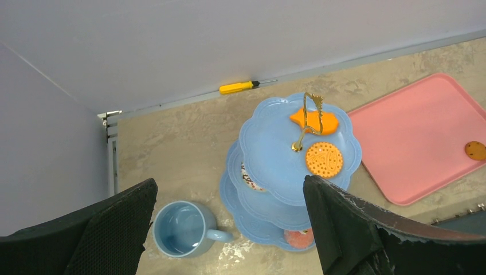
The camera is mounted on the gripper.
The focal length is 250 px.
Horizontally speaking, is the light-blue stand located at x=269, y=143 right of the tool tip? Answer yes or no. yes
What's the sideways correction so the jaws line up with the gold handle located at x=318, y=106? right by 2.9in
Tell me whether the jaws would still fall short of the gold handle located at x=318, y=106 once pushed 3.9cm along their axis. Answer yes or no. yes
